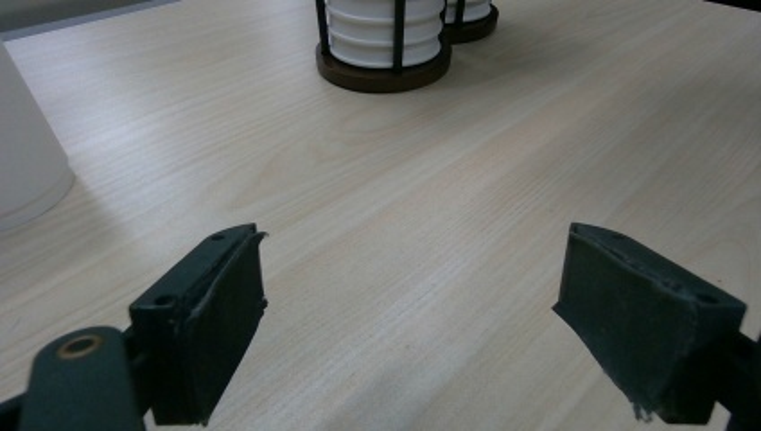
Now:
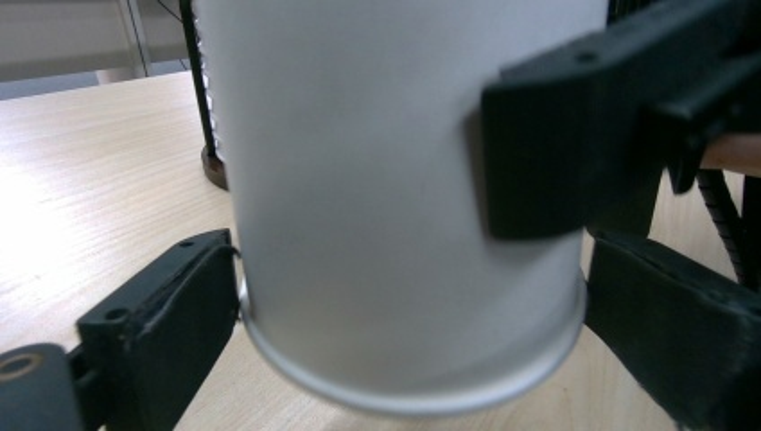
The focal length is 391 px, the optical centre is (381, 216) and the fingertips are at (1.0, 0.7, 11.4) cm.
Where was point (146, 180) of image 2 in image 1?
[253, 84]
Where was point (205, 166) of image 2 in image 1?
[319, 64]
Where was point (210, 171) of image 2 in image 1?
[325, 68]
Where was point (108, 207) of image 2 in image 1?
[215, 112]
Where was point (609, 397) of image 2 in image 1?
out of view
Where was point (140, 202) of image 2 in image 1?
[250, 104]
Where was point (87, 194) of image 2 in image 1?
[193, 102]
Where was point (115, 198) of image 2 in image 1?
[222, 104]
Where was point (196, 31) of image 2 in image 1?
out of view
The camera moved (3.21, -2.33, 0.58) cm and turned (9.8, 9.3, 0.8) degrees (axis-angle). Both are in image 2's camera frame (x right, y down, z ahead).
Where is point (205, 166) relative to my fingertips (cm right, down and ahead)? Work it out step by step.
In image 1: (319, 64)
Lens distortion: small
With the camera's turn undone = (319, 64) rotated by (-9.8, -9.3, -0.8) degrees = (255, 134)
Disparity in x = 255 - 205 = 50 px
Pixels from centre = 255 - 381 = -126 px
Depth = (focal length * move right - pixels from centre * move ahead) / disparity = (391 * 3.21 - (-126) * 0.58) / 50 = (1255.11 - (-73.08)) / 50 = 1328.19 / 50 = 26.6 cm
Right of the camera = (x - centre x) * depth / focal length = (205 - 381) * 26.6 / 391 = -12.0 cm
Down from the camera = (y - centre y) * depth / focal length = (166 - 216) * 26.6 / 391 = -3.4 cm
From the fingertips = (right, down, depth) - fingertips = (-12.0, -3.4, 26.6) - (1.0, 0.7, 11.4) = (-13.0, -4.1, 15.2) cm
Between the fingers? no
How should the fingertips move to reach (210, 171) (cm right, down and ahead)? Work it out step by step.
In image 1: (325, 68)
Lens distortion: small
With the camera's turn undone = (325, 68) rotated by (-9.8, -9.3, -0.8) degrees = (261, 138)
Disparity in x = 261 - 210 = 51 px
Pixels from centre = 261 - 381 = -120 px
Depth = (focal length * move right - pixels from centre * move ahead) / disparity = (391 * 3.21 - (-120) * 0.58) / 51 = (1255.11 - (-69.6)) / 51 = 1324.71 / 51 = 26.0 cm
Right of the camera = (x - centre x) * depth / focal length = (210 - 381) * 26.0 / 391 = -11.4 cm
Down from the camera = (y - centre y) * depth / focal length = (171 - 216) * 26.0 / 391 = -3.0 cm
From the fingertips = (right, down, depth) - fingertips = (-11.4, -3.0, 26.0) - (1.0, 0.7, 11.4) = (-12.4, -3.7, 14.6) cm
Between the fingers? no
